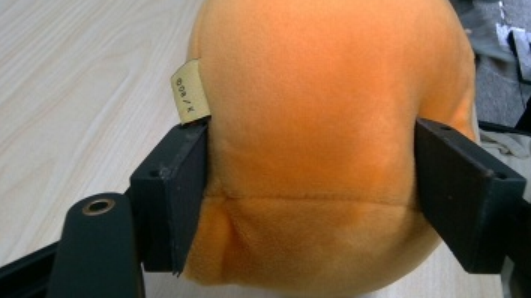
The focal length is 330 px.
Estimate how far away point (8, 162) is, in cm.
17.6
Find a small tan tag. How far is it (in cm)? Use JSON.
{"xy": [191, 99], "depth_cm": 8.8}
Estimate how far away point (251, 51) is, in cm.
7.7
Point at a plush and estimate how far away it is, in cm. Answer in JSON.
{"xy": [330, 47], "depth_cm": 7.5}
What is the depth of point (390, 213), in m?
0.079
